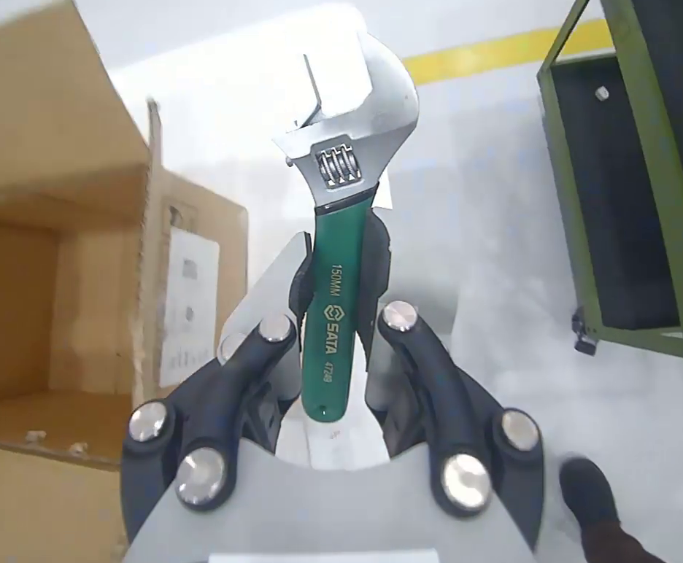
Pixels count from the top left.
Could you estimate how far the spot at 376,233 is from the camera, in inches? Just the number.
4.4
Which is further into the scene, the spot at 299,27 or the wrench at 342,180?
spot at 299,27
Estimate the depth separation of the spot at 569,144 relative to the spot at 100,357. Report lengths in inches. Just the number.
12.5
Give the depth of the spot at 265,372 relative to the camera. Report lengths in inches. Just the number.
3.3
